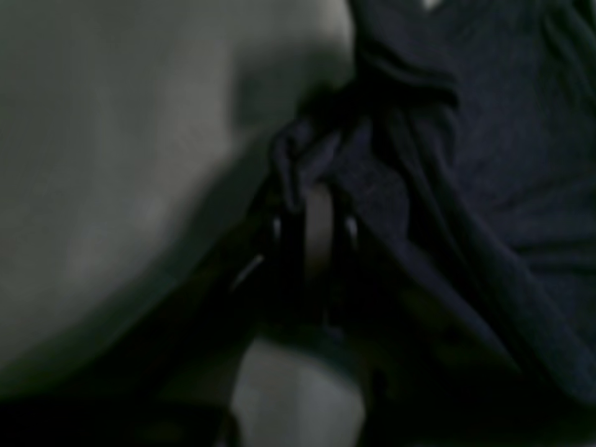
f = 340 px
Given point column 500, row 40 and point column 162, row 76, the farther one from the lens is point column 500, row 40.
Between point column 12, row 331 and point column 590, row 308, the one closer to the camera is point column 12, row 331.
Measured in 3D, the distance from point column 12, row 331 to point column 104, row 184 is 2.1 in.
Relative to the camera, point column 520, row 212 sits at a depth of 7.4 in.
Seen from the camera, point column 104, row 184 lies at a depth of 4.5 in.
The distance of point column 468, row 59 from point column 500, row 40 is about 1.2 in.
